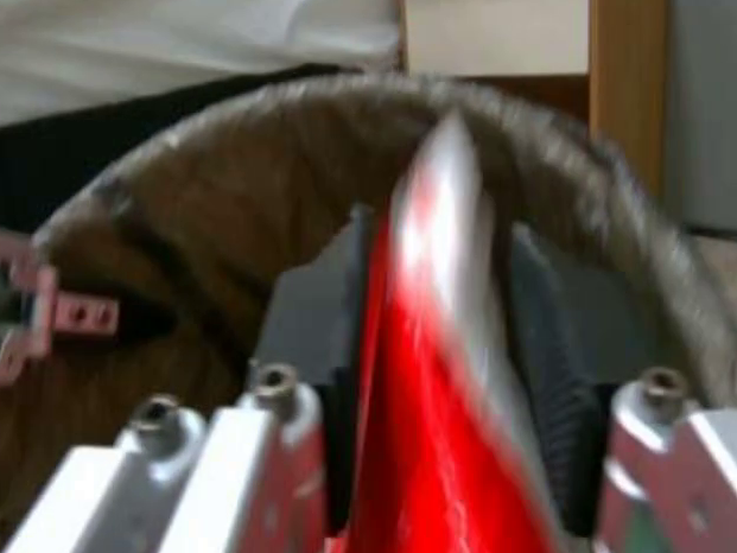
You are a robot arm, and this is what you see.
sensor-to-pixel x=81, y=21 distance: 0.738 meters
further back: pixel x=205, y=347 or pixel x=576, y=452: pixel x=205, y=347
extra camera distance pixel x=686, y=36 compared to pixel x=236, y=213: 0.769 meters
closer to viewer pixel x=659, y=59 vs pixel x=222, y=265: pixel x=222, y=265
